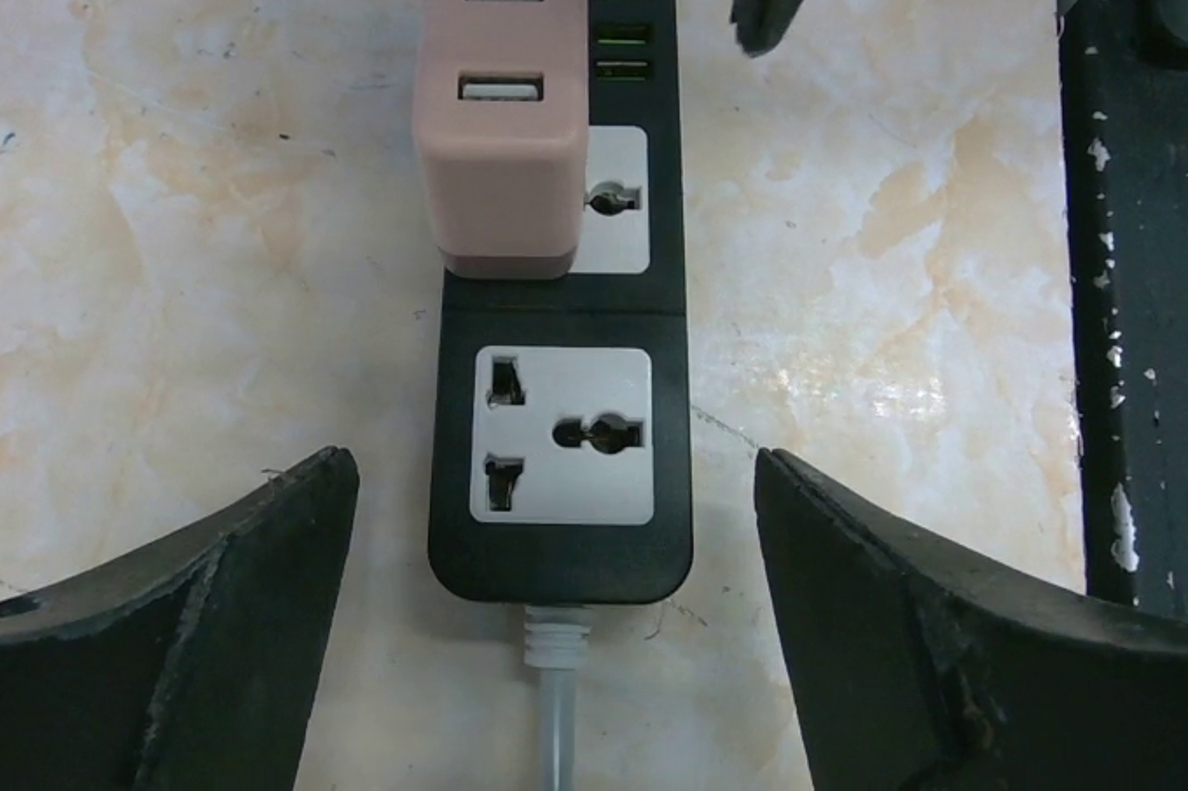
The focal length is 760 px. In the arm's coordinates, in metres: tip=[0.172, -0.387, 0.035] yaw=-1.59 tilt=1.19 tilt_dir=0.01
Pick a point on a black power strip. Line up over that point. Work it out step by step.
Black power strip: at (500, 563)
Spot straight below the gripper: (552, 470)
Error right in the picture ≈ -0.009 m
Error up in the picture ≈ -0.018 m
Picture right, in the arm's axes = (cos(yaw), sin(yaw)) = (cos(-1.59), sin(-1.59)) = (-0.019, -1.000)
Picture up, in the arm's axes = (-sin(yaw), cos(yaw)) = (1.000, -0.019)
Move = error right × picture right + error up × picture up = -0.009 × (-0.019, -1.000) + (-0.018) × (1.000, -0.019) = (-0.018, 0.009) m
Goal = tip + move = (0.172, -0.387) + (-0.018, 0.009) = (0.154, -0.378) m
Length of the move = √((-0.018)² + 0.009²) = 0.02012 m
Lined up before the move (within 0.02 m)? 0.02012 ≥ 0.02, so no
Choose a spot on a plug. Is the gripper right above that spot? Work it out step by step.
Plug: at (500, 114)
Spot straight below the gripper: (552, 470)
Error right in the picture ≈ -0.005 m
Error up in the picture ≈ 0.040 m
Picture right, in the arm's axes = (cos(yaw), sin(yaw)) = (cos(-1.59), sin(-1.59)) = (-0.019, -1.000)
Picture up, in the arm's axes = (-sin(yaw), cos(yaw)) = (1.000, -0.019)
Move = error right × picture right + error up × picture up = -0.005 × (-0.019, -1.000) + 0.040 × (1.000, -0.019) = (0.040, 0.004) m
Goal = tip + move = (0.172, -0.387) + (0.040, 0.004) = (0.212, -0.383) m
Length of the move = √(0.040² + 0.004²) = 0.040 m
Lined up (within 0.02 m)? 0.040 ≥ 0.02, so no
